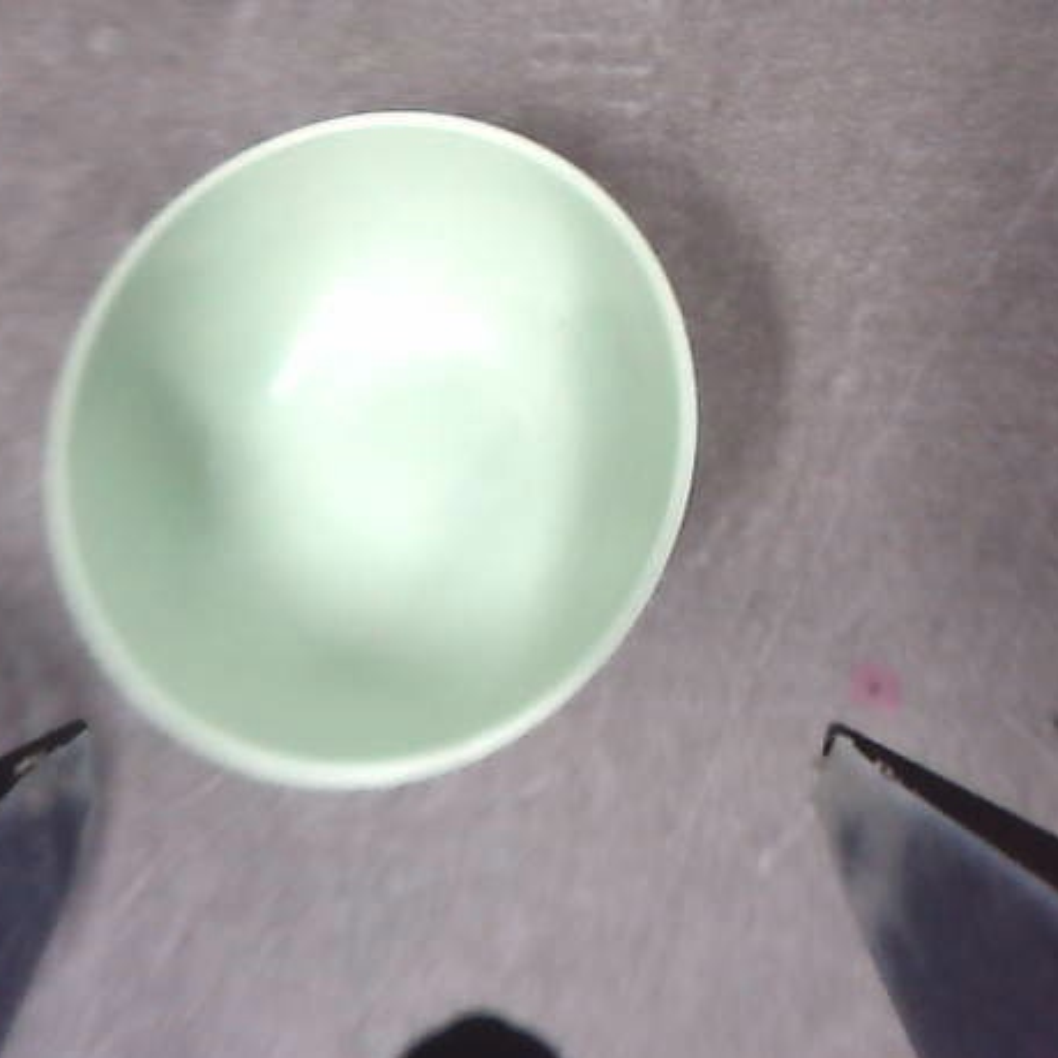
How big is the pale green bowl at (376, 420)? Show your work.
True span ≈ 13.8 cm
Edge pixels: (371, 116), (371, 784)
Span in pixels = 784 - 116 = 668 px
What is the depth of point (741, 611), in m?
0.24
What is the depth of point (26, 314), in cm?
29.6
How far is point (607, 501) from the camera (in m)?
0.23
